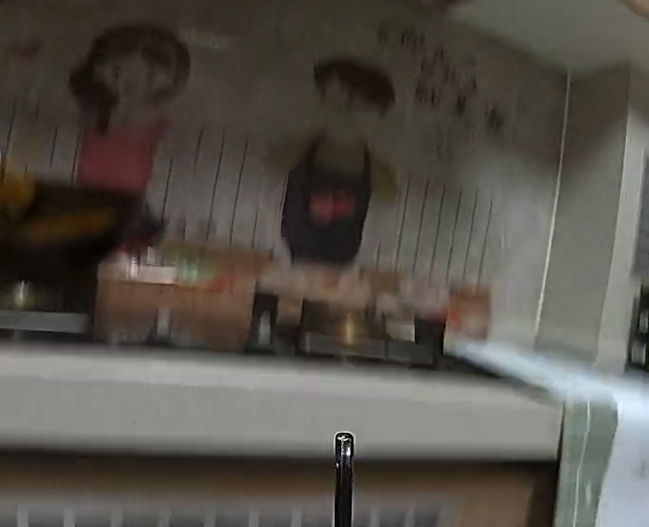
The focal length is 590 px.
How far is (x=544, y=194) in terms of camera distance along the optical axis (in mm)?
1257

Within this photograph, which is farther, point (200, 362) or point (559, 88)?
point (559, 88)

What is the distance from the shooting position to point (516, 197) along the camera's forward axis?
1.23m

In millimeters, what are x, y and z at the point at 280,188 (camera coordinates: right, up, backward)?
(-76, 135, -1034)

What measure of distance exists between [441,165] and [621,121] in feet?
1.35

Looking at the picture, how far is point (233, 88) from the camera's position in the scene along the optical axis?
995 millimetres

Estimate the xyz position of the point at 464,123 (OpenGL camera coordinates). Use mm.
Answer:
(281, 299, -1171)

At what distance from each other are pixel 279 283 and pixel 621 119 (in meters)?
0.80

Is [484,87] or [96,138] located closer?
[96,138]

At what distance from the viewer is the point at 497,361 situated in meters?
0.79

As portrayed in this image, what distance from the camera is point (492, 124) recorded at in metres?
1.20

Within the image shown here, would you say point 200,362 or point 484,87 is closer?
point 200,362

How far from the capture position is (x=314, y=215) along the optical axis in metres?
1.06

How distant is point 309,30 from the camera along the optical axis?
1041 millimetres

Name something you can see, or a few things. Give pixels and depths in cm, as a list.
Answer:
- stove clutter [295,309]: 81.0 cm

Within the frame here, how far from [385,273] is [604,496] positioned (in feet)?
2.09

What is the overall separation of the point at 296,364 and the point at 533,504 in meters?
0.30

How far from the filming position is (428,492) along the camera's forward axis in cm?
49.9
